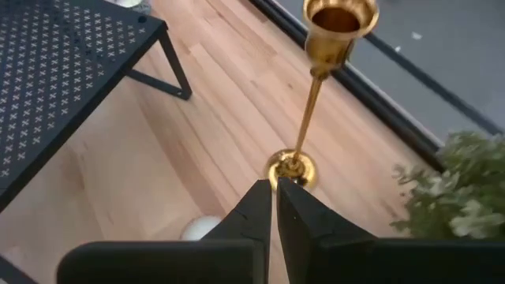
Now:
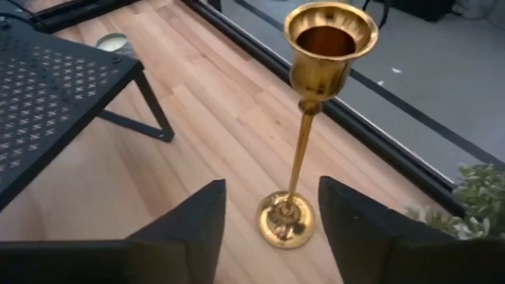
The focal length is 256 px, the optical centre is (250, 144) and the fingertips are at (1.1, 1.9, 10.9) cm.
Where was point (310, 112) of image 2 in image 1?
[320, 77]
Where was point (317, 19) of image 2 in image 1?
[331, 1]
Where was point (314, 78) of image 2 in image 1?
[324, 50]
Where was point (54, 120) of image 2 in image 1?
[80, 86]
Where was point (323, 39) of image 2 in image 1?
[334, 18]
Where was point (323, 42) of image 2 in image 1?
[333, 20]
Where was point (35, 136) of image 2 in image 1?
[65, 101]
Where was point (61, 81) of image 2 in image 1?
[84, 34]
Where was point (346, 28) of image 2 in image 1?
[354, 9]
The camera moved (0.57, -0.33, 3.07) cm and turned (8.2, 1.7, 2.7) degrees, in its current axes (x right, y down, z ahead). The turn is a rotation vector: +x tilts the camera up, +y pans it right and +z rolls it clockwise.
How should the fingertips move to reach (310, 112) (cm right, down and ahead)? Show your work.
Same point in image 1: (320, 77)
Lens distortion: small
Corrected for the turn = (320, 77) rotated by (-8.2, -1.7, -2.7) degrees = (308, 112)
Shift in x = 308 - 310 = -2 px, too small to triangulate
Estimated depth ≈ 12.2 cm
Right of the camera = (x - centre x) * depth / focal length = (310 - 250) * 12.2 / 256 = 2.9 cm
Down from the camera = (y - centre y) * depth / focal length = (112 - 144) * 12.2 / 256 = -1.5 cm
Offset = (right, down, depth) - fingertips = (2.9, -1.5, 12.2) - (1.1, 1.9, 10.9) = (1.8, -3.4, 1.3) cm
Between the fingers? no
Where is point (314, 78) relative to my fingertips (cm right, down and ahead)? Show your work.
Same point in image 1: (324, 50)
Lens distortion: small
Corrected for the turn = (324, 50) rotated by (-8.2, -1.7, -2.7) degrees = (310, 87)
Shift in y = 87 - 78 = 9 px, too small to triangulate
Estimated depth ≈ 9.4 cm
Right of the camera = (x - centre x) * depth / focal length = (314 - 250) * 9.4 / 256 = 2.4 cm
Down from the camera = (y - centre y) * depth / focal length = (78 - 144) * 9.4 / 256 = -2.4 cm
Offset = (right, down, depth) - fingertips = (2.4, -2.4, 9.4) - (1.1, 1.9, 10.9) = (1.3, -4.3, -1.5) cm
Between the fingers? no
